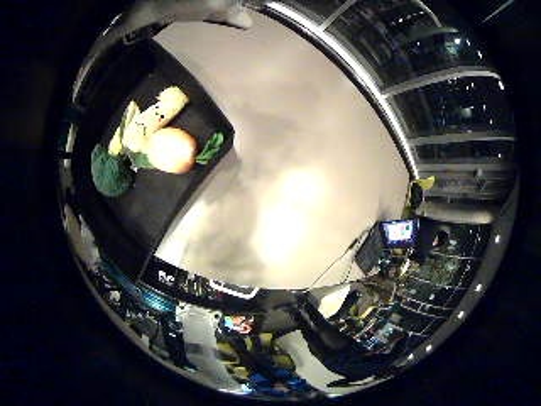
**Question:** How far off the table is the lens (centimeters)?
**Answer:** The camera is at 33.5 centimetres.

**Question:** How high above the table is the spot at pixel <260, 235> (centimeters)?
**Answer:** It's 0.0 centimetres up.

